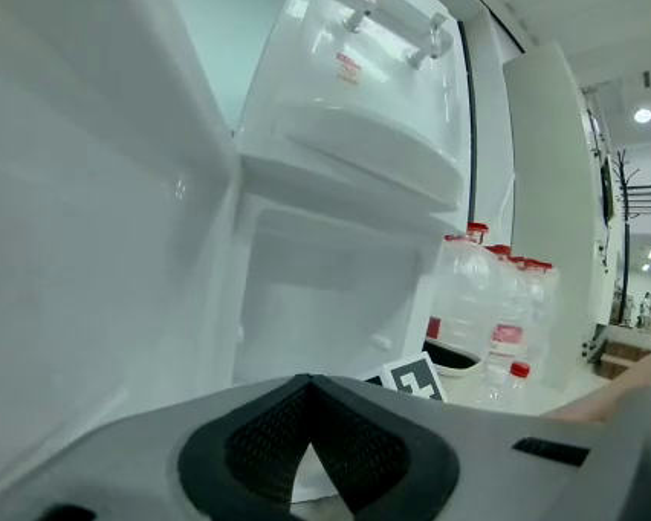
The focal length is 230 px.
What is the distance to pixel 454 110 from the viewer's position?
0.947ft

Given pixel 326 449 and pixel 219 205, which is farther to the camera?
pixel 219 205

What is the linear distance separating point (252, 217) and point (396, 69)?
0.960 feet

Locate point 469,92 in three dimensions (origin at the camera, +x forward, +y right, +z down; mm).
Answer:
(1271, 1022, -1159)

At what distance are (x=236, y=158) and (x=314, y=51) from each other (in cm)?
18.4

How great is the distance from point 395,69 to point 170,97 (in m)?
0.33

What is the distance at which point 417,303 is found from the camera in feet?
1.04

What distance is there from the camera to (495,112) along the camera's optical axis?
113.2 cm

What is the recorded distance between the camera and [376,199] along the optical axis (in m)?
0.23

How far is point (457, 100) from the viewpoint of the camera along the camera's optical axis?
0.941 feet

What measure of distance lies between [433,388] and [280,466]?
0.17 meters

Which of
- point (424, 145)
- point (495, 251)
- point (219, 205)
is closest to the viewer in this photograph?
point (219, 205)

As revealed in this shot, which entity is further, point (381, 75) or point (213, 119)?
point (381, 75)

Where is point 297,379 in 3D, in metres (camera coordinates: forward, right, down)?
(0.099, -0.012, 0.055)

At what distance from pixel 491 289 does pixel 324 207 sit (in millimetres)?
540

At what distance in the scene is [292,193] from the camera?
0.734 feet

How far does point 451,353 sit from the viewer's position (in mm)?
472

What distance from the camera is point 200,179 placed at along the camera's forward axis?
14.8cm

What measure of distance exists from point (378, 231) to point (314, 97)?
0.17 metres

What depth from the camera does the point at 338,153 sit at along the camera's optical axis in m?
0.19

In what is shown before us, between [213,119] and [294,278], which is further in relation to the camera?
[294,278]

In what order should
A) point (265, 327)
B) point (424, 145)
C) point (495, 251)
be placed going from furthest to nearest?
point (495, 251) → point (265, 327) → point (424, 145)

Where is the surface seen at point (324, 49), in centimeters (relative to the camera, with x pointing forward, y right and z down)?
(22.2, 0.4, -25.5)
